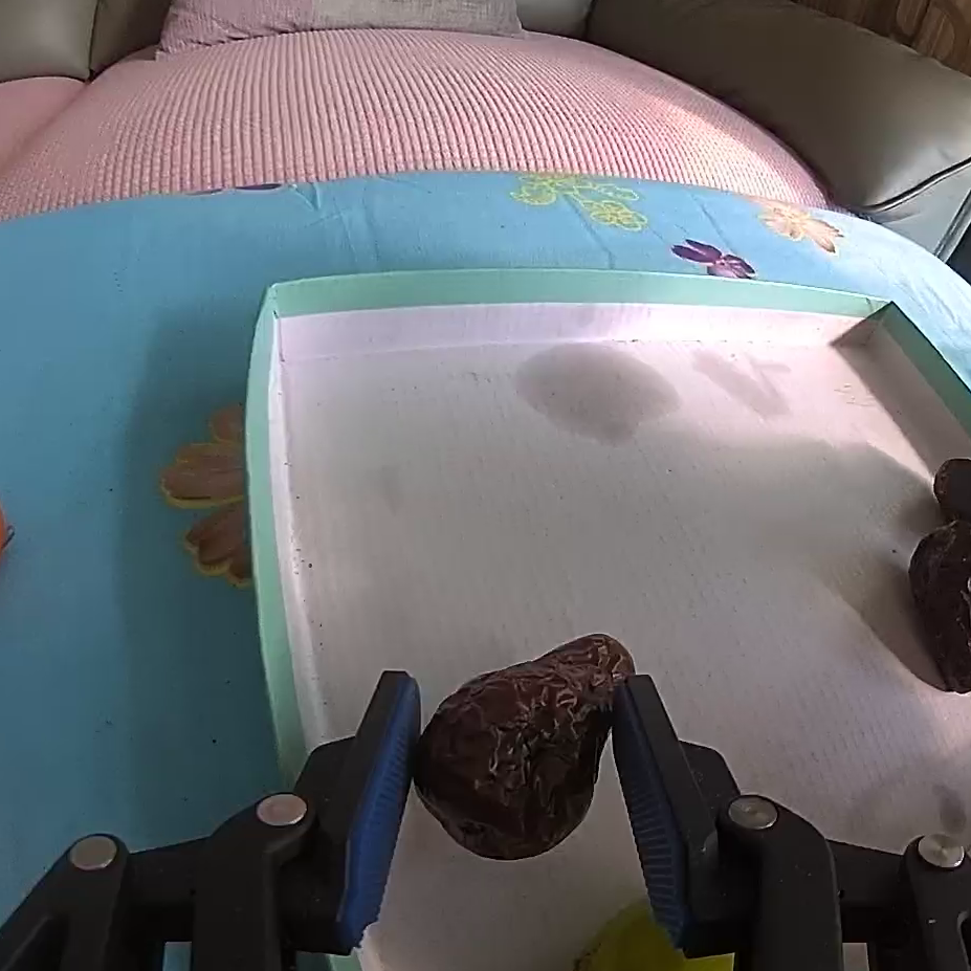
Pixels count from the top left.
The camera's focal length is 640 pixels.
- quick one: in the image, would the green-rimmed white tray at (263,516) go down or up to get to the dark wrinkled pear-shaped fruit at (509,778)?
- Down
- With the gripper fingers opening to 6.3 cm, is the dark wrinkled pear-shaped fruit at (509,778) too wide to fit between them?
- No
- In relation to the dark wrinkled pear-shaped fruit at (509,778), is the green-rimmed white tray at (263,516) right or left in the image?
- Left
